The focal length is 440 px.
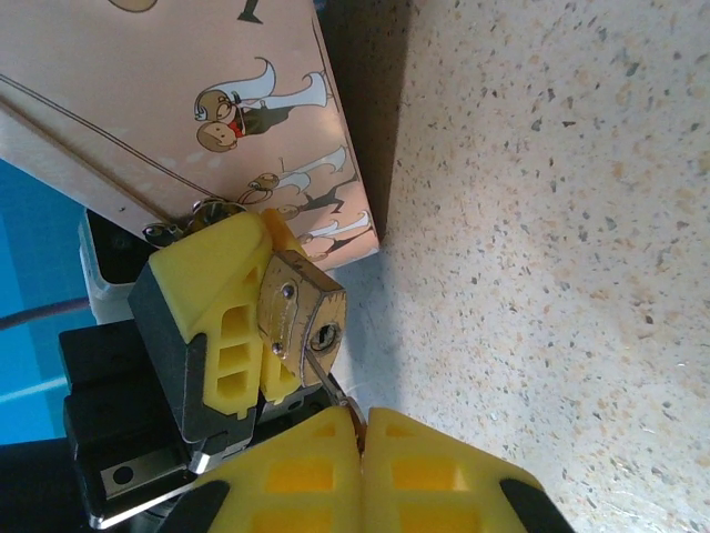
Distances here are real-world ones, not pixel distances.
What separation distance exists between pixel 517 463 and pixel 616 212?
0.397ft

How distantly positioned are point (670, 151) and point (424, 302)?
14.9 centimetres

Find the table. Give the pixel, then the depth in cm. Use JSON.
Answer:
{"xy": [555, 278], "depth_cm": 13.4}

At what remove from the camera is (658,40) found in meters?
0.089

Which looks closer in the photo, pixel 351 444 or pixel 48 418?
pixel 351 444

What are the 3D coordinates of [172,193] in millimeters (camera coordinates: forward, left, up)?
(136, 58, 24)

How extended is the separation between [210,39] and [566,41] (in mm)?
88

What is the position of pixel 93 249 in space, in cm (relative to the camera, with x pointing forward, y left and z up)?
(18.1, 11.0, 0.9)

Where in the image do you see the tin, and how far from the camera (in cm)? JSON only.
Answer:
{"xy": [133, 89], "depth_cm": 10.3}

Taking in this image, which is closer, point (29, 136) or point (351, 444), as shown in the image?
point (351, 444)

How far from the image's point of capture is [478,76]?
0.474 feet

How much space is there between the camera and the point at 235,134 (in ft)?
0.418

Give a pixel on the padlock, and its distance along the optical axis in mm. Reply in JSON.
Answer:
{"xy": [302, 317], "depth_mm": 112}

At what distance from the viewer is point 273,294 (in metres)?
0.121

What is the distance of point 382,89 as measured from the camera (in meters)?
0.216

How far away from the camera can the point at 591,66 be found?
0.343ft

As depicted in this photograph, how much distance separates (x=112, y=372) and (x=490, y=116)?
0.161 m

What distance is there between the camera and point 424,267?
8.69 inches

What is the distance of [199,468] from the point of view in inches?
5.63
